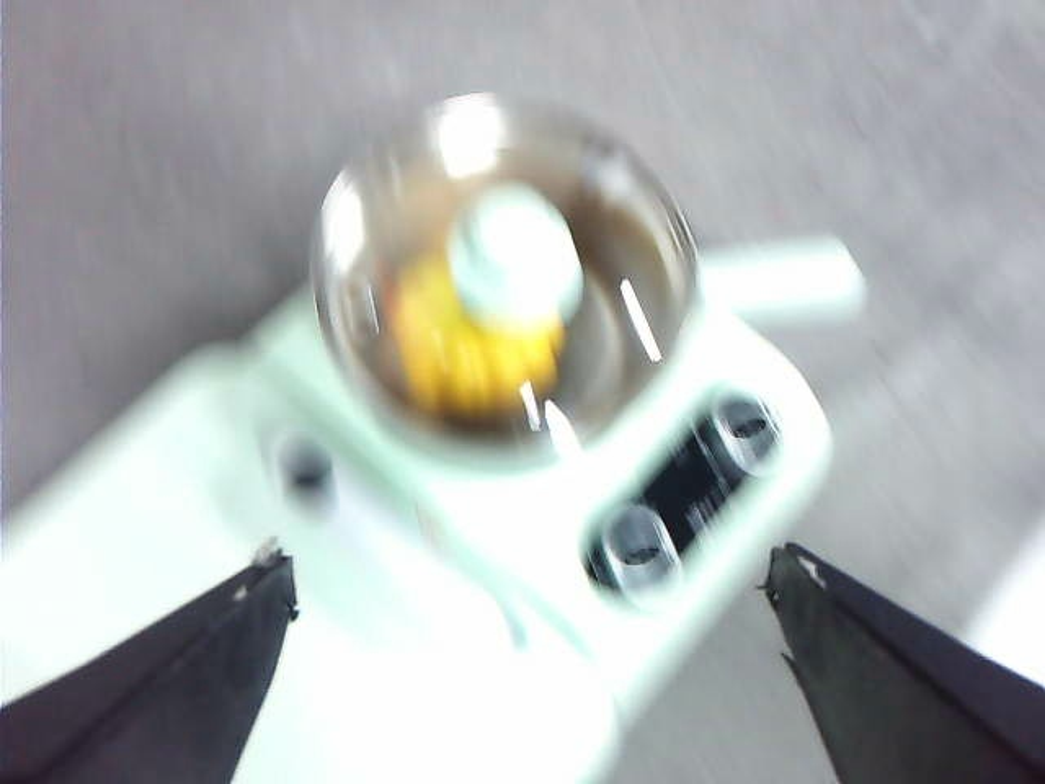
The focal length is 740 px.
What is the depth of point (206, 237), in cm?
45.1
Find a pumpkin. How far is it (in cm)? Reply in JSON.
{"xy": [464, 351], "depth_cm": 30.4}
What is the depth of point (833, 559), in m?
0.43
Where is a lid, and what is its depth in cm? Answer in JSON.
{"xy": [506, 263], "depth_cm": 26.3}
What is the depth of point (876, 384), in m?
0.46
